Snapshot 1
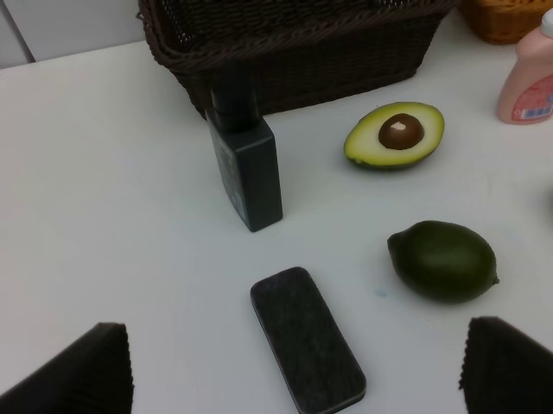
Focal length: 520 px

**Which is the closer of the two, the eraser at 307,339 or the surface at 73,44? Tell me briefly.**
The eraser at 307,339 is closest.

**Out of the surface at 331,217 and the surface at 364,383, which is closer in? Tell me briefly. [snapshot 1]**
Closer: the surface at 364,383

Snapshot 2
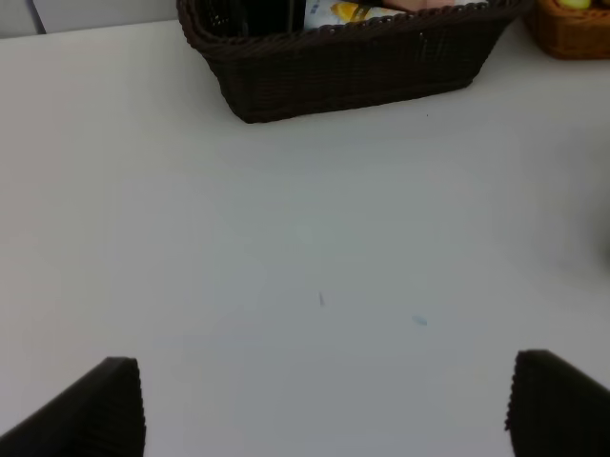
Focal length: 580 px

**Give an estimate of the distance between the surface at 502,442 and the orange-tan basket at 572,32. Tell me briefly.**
Straight line: 0.388 meters.

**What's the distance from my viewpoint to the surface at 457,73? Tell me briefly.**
Close to 0.546 meters.

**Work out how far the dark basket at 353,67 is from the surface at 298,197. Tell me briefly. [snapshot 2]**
That's roughly 0.123 meters.

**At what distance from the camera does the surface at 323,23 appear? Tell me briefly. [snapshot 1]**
The camera is 0.472 meters from the surface at 323,23.

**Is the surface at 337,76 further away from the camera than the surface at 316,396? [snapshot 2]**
Yes

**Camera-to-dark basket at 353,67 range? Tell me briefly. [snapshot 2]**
Maybe 0.502 meters.

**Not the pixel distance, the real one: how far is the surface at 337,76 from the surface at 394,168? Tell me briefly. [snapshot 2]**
That's roughly 0.095 meters.

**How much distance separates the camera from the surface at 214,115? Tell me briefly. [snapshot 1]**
Roughly 0.390 meters from the viewpoint.

